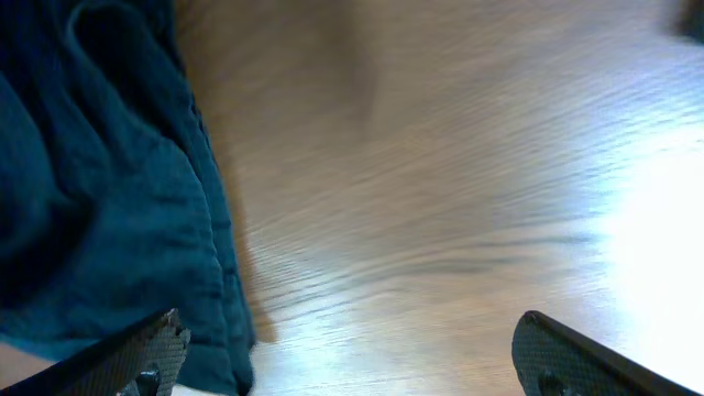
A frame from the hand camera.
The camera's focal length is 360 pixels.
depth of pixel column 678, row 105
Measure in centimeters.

About 12.8 centimeters

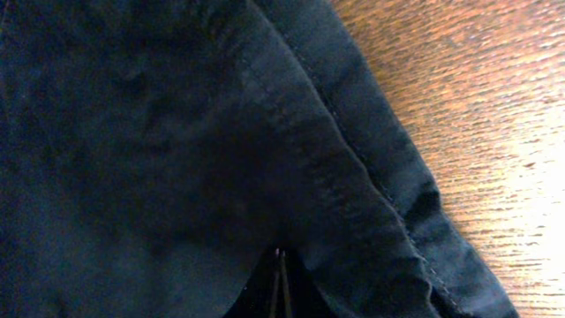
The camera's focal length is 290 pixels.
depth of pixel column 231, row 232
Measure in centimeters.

About 9.3 centimeters

